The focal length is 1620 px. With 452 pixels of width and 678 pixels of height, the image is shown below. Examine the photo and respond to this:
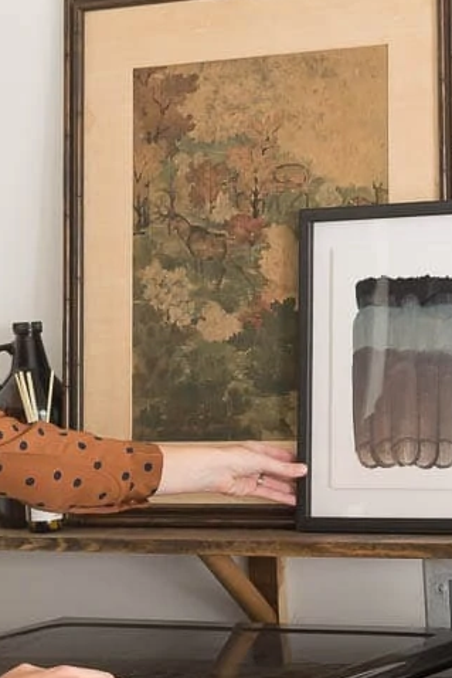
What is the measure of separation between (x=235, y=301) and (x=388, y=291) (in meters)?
0.25

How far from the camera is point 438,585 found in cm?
220

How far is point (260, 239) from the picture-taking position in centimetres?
226

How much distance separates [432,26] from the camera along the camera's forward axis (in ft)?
7.16

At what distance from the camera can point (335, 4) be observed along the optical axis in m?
2.25

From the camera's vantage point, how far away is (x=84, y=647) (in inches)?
80.5

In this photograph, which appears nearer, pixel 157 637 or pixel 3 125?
pixel 157 637

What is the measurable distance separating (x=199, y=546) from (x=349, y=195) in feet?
1.69

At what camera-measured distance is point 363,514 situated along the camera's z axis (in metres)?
2.09

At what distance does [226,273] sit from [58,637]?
21.8 inches

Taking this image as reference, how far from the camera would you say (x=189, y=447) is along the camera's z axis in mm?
2172

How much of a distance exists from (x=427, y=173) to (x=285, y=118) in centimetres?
22

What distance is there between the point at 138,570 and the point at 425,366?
1.95 ft

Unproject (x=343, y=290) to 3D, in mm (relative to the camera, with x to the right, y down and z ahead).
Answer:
(155, -64, 2156)

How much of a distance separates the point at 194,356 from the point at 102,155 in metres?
0.33

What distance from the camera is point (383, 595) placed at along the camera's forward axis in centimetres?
224

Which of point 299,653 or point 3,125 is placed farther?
point 3,125

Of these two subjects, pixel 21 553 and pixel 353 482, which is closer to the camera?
pixel 353 482

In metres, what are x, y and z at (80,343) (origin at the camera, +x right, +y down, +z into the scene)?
(-0.21, 0.01, 2.37)

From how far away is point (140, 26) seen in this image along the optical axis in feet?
7.81

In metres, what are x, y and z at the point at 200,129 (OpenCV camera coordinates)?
(-0.04, -0.29, 2.33)
